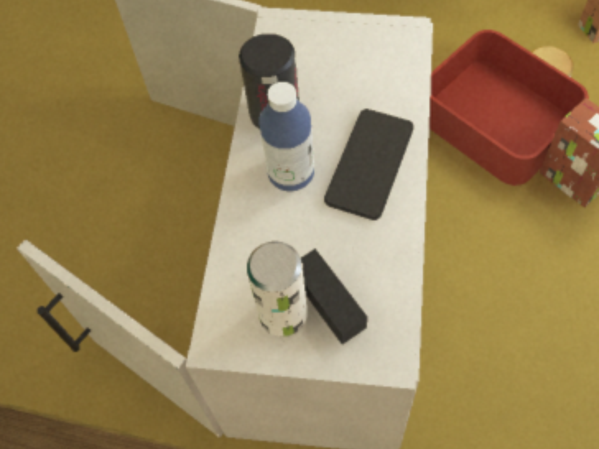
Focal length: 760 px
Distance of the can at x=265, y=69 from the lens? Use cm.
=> The can at x=265, y=69 sits 86.5 centimetres from the camera.
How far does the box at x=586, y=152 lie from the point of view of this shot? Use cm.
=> The box at x=586, y=152 appears at a camera distance of 116.2 centimetres.
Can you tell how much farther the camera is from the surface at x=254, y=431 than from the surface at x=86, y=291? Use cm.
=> How much farther the surface at x=254, y=431 is than the surface at x=86, y=291 from the camera: 19.4 centimetres.
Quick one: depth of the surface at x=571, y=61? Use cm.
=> From the viewpoint of this photo, the surface at x=571, y=61 is 136.6 centimetres away.
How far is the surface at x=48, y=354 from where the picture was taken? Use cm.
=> Judging by eye, the surface at x=48, y=354 is 119.9 centimetres from the camera.
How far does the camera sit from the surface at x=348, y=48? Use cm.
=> The scene depth at the surface at x=348, y=48 is 103.0 centimetres.
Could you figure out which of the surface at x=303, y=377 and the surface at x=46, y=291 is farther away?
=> Between the surface at x=303, y=377 and the surface at x=46, y=291, the more distant from the lens is the surface at x=46, y=291.
